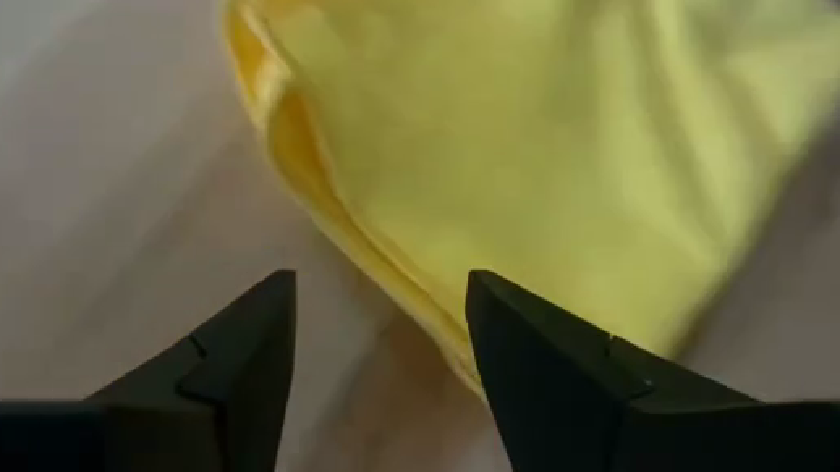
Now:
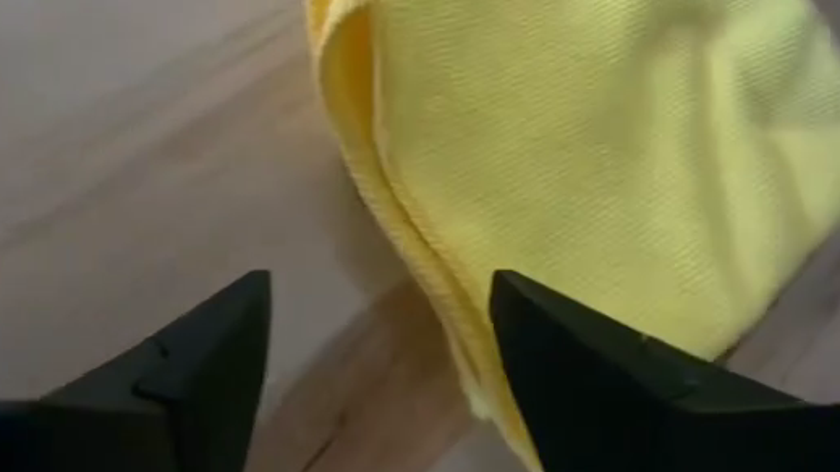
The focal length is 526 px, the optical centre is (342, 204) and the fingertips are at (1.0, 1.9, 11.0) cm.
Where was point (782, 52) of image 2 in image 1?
out of view
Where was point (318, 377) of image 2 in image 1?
[342, 412]
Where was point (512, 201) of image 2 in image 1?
[480, 210]
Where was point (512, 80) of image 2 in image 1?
[458, 91]
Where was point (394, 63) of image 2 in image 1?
[334, 123]
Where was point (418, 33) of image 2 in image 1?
[352, 79]
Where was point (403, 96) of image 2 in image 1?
[352, 146]
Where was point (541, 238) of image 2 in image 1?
[512, 237]
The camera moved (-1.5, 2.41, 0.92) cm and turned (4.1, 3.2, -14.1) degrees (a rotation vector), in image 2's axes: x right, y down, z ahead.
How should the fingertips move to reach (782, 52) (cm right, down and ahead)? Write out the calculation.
Match in image 1: out of view, so can't triangulate
Depth by eye ≈ 18.0 cm
Right of the camera ≈ 15.3 cm
Down from the camera ≈ -5.3 cm
Offset = (right, down, depth) − fingertips = (15.3, -5.3, 18.0) − (1.0, 1.9, 11.0) = (14.3, -7.2, 7.0) cm
Is that point where the fingertips would close? no
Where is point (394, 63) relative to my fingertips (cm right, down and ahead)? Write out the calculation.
Match in image 1: (334, 123)
Lens distortion: small
Corrected for the turn = (334, 123) rotated by (-4.1, -3.2, 14.1) degrees = (320, 158)
Parallax in y = 158 − 63 = 95 px
Pixels from centre = 158 − 204 = -46 px
Depth = (focal length × move down − pixels from centre × move ahead) / parallax = (526 × 2.41 − (-46) × 0.92) / 95 = (1267.66 − (-42.32)) / 95 = 1309.98 / 95 = 13.8 cm
Right of the camera = (x − centre x) × depth / focal length = (394 − 342) × 13.8 / 526 = 1.4 cm
Down from the camera = (y − centre y) × depth / focal length = (63 − 204) × 13.8 / 526 = -3.7 cm
Offset = (right, down, depth) − fingertips = (1.4, -3.7, 13.8) − (1.0, 1.9, 11.0) = (0.4, -5.6, 2.8) cm
Is that point where the fingertips would close? no
